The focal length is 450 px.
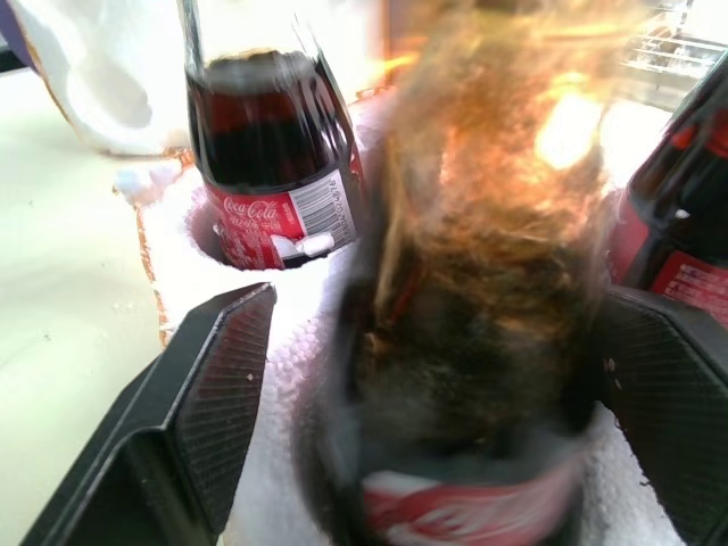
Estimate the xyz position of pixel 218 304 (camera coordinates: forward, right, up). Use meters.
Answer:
(0.080, -0.025, -0.006)

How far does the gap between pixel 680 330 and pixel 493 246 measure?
1.20 inches

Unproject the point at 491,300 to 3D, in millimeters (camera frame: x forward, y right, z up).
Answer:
(75, 22, -5)

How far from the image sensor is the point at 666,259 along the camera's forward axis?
4.11 inches

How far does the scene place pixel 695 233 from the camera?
0.322ft

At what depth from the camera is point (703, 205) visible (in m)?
0.10

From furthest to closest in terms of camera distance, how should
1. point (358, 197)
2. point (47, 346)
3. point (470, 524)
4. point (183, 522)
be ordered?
point (47, 346) > point (358, 197) > point (470, 524) > point (183, 522)

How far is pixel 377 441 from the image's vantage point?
0.08 meters

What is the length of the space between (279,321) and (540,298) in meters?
0.06

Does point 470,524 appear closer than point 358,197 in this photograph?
Yes

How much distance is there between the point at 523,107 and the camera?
7.2 centimetres

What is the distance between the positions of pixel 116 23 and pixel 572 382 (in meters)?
0.34

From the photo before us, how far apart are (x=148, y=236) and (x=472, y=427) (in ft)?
0.39

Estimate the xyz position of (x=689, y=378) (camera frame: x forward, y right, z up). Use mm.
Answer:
(64, 48, -15)

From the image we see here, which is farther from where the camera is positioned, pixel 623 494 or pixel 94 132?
pixel 94 132

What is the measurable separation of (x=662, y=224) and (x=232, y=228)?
11.3 centimetres

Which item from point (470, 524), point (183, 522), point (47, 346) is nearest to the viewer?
point (183, 522)

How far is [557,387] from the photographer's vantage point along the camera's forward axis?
0.08 meters

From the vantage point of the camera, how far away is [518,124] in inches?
2.86

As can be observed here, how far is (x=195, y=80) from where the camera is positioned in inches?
4.93

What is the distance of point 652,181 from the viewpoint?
0.11 meters

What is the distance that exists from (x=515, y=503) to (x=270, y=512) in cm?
4.7

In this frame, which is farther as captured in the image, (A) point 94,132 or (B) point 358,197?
(A) point 94,132
